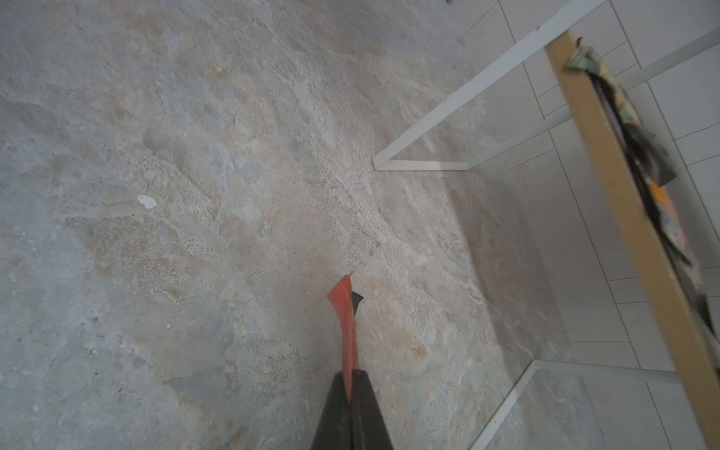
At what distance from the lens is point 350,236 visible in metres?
0.23

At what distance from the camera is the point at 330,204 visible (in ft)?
0.74

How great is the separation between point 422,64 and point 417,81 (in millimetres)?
51

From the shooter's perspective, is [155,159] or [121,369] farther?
[155,159]

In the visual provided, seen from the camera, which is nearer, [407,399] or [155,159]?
[155,159]

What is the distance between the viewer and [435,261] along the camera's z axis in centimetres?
29.0

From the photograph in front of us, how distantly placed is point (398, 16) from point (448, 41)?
16.0cm

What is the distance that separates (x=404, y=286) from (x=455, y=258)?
0.10 meters

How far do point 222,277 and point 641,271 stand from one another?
0.770 feet

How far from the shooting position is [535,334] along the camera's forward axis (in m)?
0.38

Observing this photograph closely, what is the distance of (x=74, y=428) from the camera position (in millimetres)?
111

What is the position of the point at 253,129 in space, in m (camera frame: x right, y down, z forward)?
(-0.077, -0.082, 0.203)

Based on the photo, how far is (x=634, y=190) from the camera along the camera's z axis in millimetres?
130

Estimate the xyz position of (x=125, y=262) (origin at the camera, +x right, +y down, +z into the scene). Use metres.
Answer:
(-0.120, 0.012, 0.136)

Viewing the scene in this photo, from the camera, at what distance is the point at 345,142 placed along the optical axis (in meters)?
0.26

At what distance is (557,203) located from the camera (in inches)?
18.04

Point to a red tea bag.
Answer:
(347, 311)

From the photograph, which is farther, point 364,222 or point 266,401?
point 364,222
